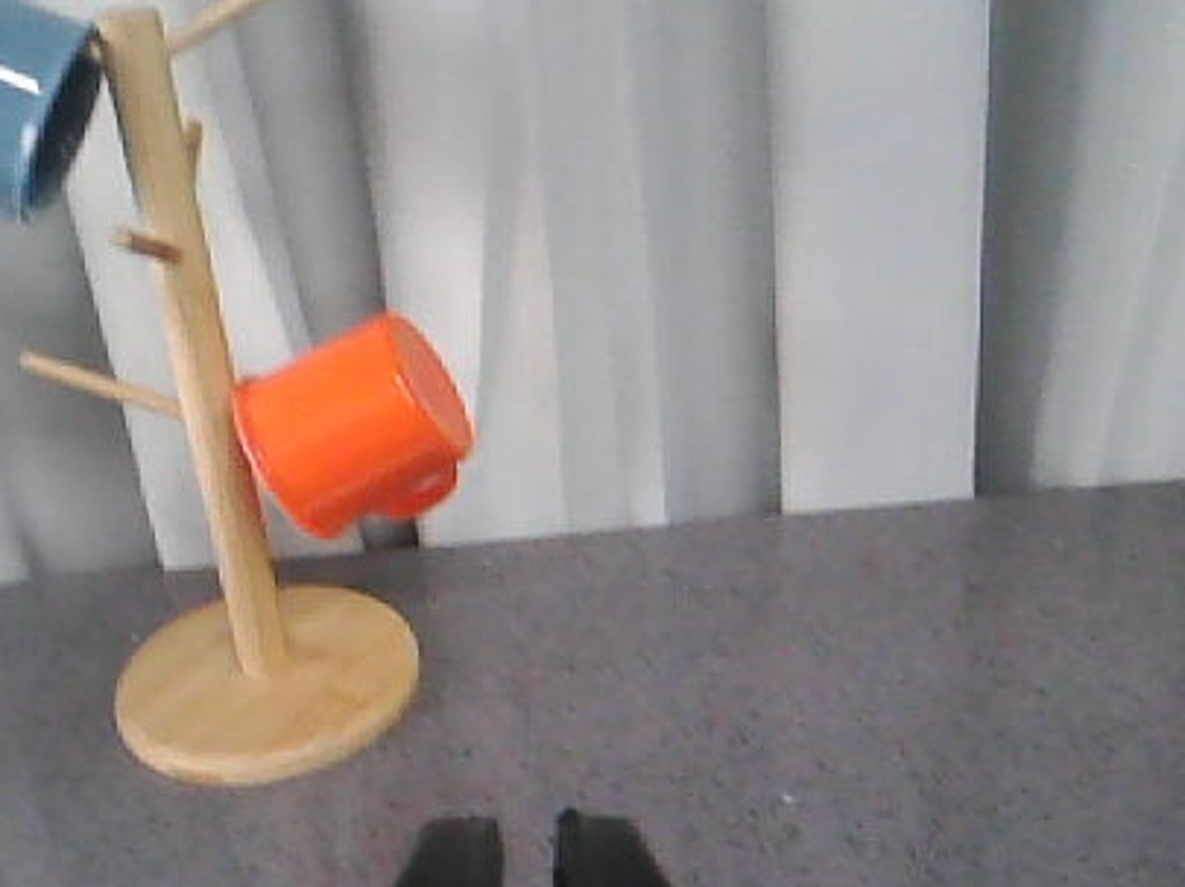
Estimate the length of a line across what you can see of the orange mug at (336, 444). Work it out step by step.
Actual span ≈ 8.5 cm
Edges: (265, 480), (455, 387)
Span in the image = √((455 − 265)² + (480 − 387)²) = 212 px
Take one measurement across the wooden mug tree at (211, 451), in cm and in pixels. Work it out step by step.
Actual span ≈ 28.8 cm
Edges: (150, 9), (258, 781)
Span in the image = √((258 − 150)² + (781 − 9)²) = 780 px
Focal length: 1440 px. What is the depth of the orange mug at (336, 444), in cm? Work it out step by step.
Distance = focal length × actual span / span in the image = 1440 × 8.5 / 212 = 57.7 cm
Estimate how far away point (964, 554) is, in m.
0.676
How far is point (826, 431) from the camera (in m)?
0.701
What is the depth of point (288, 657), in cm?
63.1
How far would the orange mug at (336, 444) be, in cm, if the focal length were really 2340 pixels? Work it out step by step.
Distance = focal length × actual span / span in the image = 2340 × 8.5 / 212 = 93.8 cm
